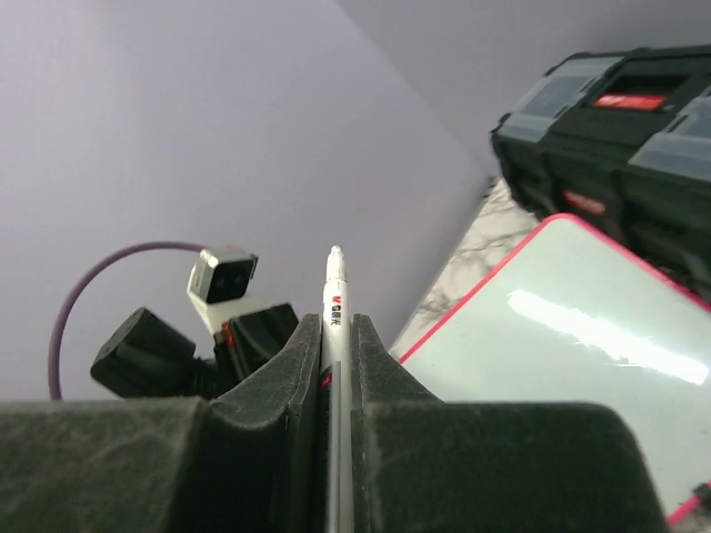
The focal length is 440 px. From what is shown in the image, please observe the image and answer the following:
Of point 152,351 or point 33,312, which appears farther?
point 33,312

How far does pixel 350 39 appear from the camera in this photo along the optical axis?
0.832 meters

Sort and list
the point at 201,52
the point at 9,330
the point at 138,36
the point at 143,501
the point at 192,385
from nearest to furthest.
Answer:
the point at 143,501 < the point at 192,385 < the point at 9,330 < the point at 138,36 < the point at 201,52

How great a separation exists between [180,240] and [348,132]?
370 millimetres

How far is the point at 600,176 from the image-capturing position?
446 mm

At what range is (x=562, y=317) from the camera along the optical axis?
464 millimetres

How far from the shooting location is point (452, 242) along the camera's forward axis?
0.970m

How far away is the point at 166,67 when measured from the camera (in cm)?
68.1

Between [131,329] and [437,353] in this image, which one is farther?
[437,353]

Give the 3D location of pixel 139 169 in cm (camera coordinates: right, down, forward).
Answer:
(-34.0, -15.4, 67.1)

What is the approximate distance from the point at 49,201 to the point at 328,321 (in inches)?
25.59

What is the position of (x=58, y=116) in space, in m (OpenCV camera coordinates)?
(-0.430, -0.219, 0.617)

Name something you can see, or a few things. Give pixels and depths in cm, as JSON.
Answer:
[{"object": "white marker", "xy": [337, 333], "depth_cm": 13.5}]

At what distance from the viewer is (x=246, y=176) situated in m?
0.751

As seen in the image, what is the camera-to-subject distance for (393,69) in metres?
0.881

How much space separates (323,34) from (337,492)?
2.840ft

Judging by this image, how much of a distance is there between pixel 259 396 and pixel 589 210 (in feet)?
1.749

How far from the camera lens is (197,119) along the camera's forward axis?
708 millimetres
